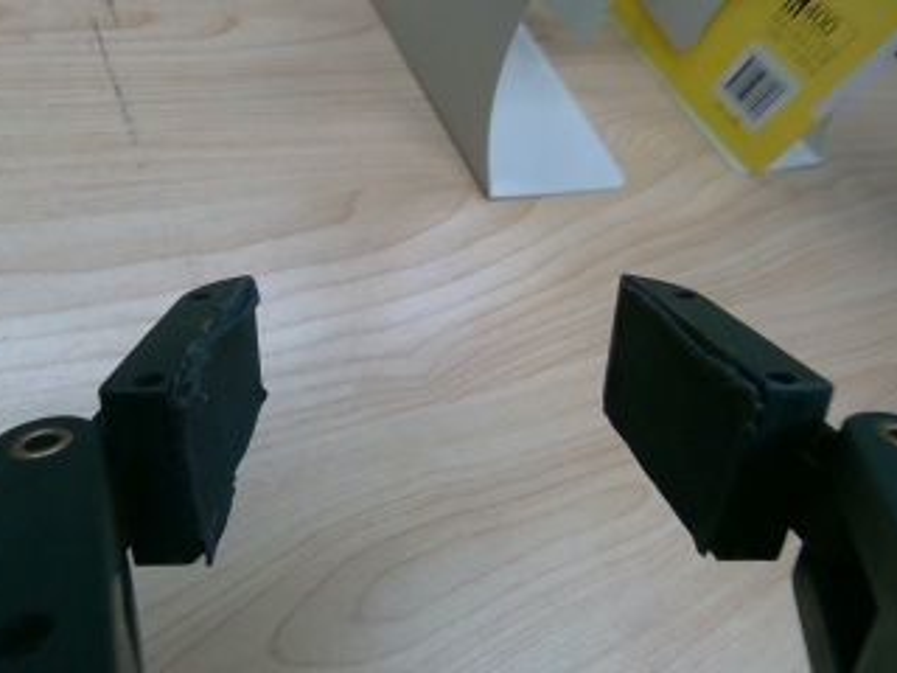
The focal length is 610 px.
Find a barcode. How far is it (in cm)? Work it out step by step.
Position in the image: (755, 85)
Opposite edges: (734, 65), (775, 107)
Size in pixels = √((775 − 734)² + (107 − 65)²) = 59 px
Physical size ≈ 3.1 cm
Distance from the camera = focal length × physical size ÷ size in pixels = 610 × 3.1 ÷ 59 = 32.1 cm
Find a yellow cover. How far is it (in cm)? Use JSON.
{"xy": [786, 51], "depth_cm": 29.9}
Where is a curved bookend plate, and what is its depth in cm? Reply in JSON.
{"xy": [525, 138], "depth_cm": 27.2}
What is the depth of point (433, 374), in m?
0.191
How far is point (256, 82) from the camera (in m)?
0.233
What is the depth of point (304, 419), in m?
0.169
